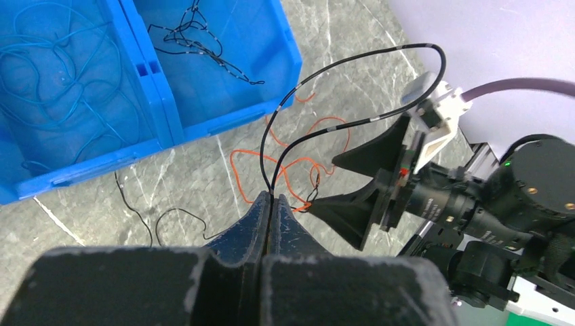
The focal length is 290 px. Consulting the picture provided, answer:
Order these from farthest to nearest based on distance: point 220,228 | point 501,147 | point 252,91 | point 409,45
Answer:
point 501,147
point 409,45
point 252,91
point 220,228

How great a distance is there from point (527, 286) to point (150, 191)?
0.487 m

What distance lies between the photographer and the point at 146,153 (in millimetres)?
302

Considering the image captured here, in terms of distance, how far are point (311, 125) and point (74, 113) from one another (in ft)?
0.988

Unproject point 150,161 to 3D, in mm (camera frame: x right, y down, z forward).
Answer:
(-166, -3, 353)

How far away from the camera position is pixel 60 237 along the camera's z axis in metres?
0.313

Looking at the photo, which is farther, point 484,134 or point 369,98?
point 484,134

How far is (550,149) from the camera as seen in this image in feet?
0.680

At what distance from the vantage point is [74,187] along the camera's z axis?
0.320 meters

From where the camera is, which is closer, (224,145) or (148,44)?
(148,44)

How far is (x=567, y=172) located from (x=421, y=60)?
1.363 ft

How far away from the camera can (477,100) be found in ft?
1.870

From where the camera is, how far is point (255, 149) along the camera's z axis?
0.410 m

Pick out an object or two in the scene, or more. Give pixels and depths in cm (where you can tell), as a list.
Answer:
- hair-thin black cable (407, 49)
- smooth blue plastic bin (224, 121): 33.7 cm
- veined grey marble desk (74, 210): 31.9 cm

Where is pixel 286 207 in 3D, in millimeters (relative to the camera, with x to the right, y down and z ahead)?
(0, 17, 120)

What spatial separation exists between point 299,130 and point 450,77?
1.163ft

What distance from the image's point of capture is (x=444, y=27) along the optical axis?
0.520m

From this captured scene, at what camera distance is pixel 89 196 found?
0.326m
